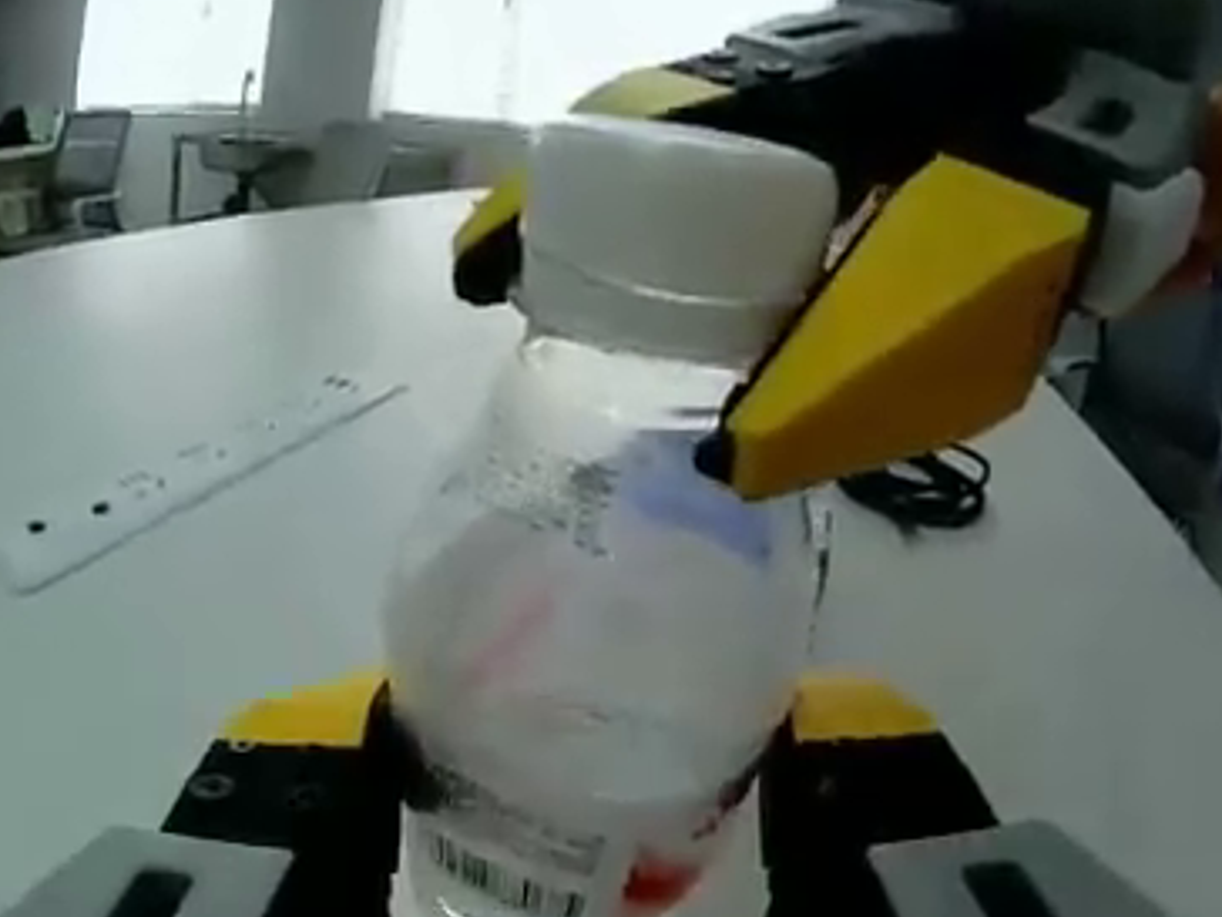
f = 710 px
Edge to edge, how wide is the white cap (mm)? Leave out the unit. 30
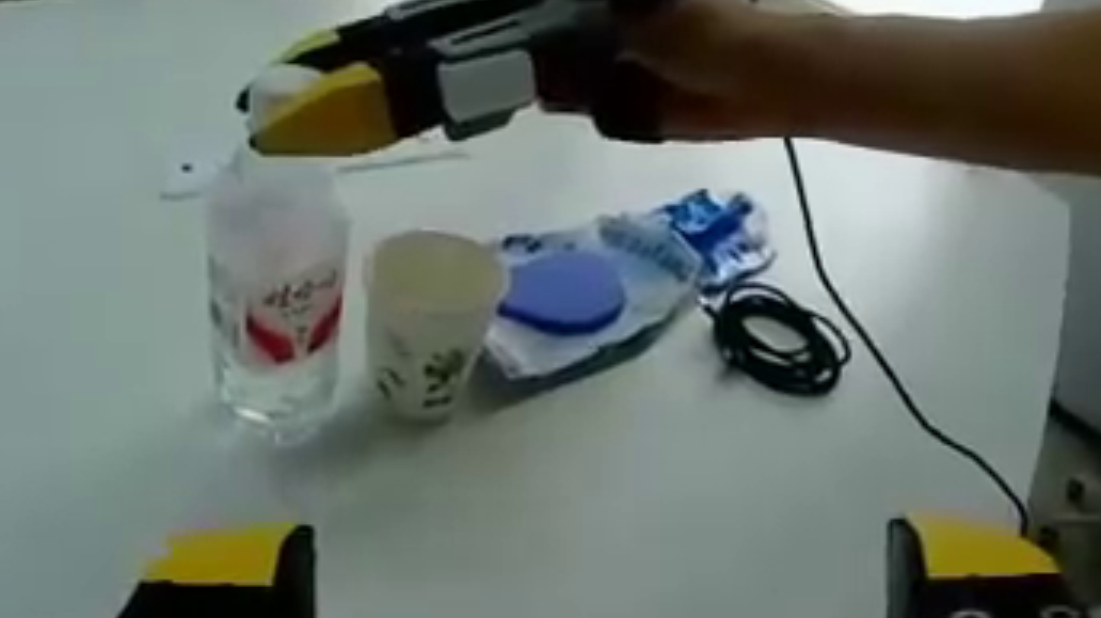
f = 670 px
Edge to edge, how wide is the paper cup (mm)? Leave out the unit. 55
